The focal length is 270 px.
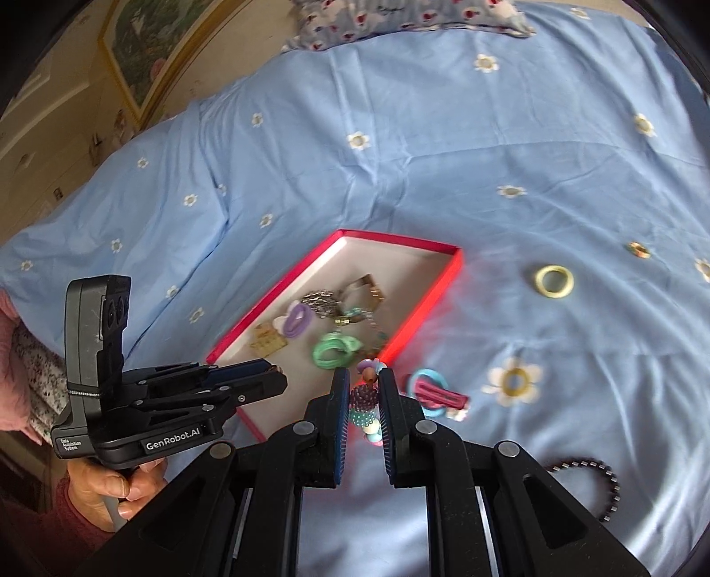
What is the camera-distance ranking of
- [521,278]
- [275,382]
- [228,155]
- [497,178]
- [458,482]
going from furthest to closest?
1. [228,155]
2. [497,178]
3. [521,278]
4. [275,382]
5. [458,482]

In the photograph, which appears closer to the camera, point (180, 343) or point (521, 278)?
point (521, 278)

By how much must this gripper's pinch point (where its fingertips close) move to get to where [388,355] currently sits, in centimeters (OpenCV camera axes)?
(2.3, 0.8, 10.8)

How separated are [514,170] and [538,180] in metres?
0.048

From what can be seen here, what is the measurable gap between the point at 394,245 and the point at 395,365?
18.3 cm

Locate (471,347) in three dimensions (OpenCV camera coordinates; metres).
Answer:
(0.099, 0.038, 0.229)

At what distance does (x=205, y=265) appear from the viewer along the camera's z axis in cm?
70.6

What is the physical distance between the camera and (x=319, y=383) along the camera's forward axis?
0.265 metres

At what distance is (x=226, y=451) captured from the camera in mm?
63

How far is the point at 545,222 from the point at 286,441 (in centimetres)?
36.6

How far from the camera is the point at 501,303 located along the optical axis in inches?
9.69

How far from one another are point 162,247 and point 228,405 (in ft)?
2.563

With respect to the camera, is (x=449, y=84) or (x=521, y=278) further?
(x=449, y=84)

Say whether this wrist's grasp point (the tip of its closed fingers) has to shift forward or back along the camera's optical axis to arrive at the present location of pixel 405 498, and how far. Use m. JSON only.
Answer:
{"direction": "forward", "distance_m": 0.022}

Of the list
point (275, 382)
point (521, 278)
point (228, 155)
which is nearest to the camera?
point (275, 382)

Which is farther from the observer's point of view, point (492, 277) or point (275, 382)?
point (492, 277)

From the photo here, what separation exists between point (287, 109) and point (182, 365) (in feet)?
2.058

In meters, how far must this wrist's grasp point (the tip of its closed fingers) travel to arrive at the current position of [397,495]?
0.102

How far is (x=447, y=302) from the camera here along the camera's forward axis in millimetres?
278

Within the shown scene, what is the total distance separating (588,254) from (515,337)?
5.55 inches

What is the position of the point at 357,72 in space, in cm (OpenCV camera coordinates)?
(-0.6, -50.8, 43.7)

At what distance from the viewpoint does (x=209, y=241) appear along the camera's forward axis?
75.7cm

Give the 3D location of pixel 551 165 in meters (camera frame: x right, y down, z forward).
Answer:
(0.313, -0.229, 0.324)

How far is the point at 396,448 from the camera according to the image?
2.76 inches

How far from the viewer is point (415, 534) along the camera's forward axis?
128mm

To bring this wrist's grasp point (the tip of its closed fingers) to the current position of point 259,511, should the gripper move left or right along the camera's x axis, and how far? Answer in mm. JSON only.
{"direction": "left", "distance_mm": 23}

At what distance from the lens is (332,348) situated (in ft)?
0.934
